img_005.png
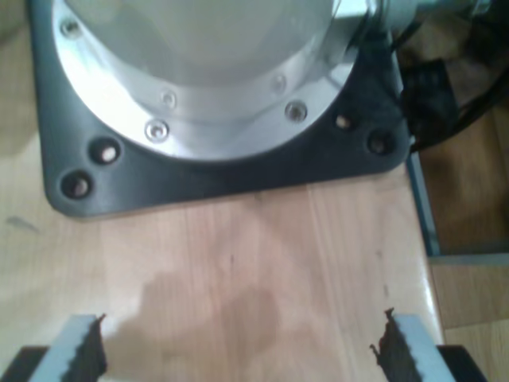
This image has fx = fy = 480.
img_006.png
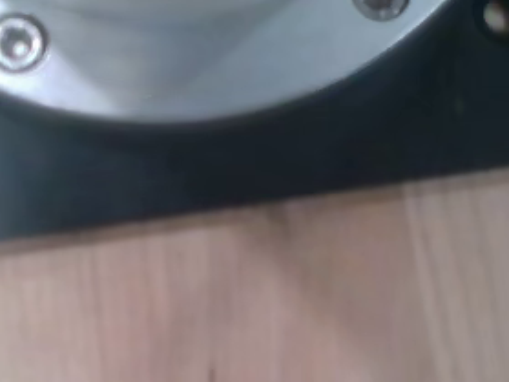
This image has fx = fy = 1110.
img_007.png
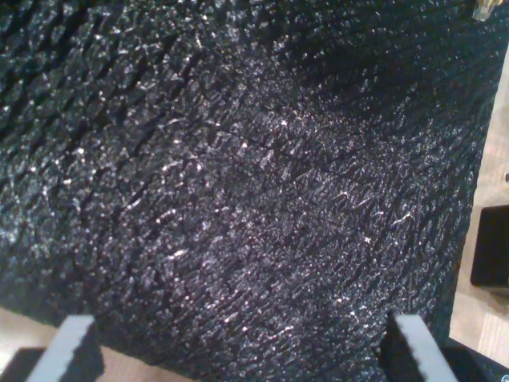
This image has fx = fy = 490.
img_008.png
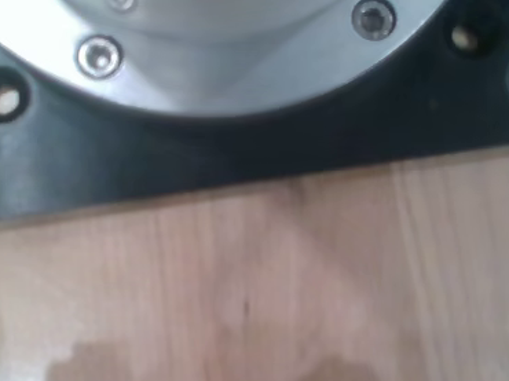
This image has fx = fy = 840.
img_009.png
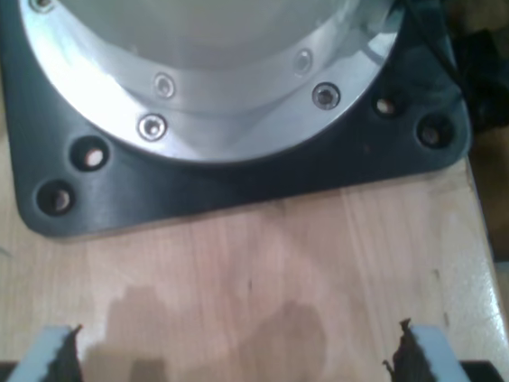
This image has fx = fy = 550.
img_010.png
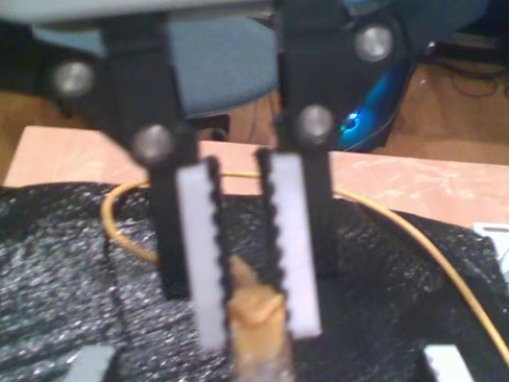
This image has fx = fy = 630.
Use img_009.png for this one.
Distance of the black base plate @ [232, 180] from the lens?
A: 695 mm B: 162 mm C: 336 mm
B: 162 mm
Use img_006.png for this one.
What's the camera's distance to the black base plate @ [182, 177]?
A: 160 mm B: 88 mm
A: 160 mm
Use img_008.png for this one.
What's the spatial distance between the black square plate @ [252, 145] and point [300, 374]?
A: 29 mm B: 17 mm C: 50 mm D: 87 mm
C: 50 mm
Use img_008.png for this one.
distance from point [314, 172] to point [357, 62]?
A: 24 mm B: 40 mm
A: 24 mm
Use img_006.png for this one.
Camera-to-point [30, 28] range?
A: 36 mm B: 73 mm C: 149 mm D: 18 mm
C: 149 mm
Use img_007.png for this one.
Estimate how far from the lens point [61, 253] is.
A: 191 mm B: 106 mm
A: 191 mm
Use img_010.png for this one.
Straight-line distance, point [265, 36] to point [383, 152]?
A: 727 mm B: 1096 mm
A: 727 mm
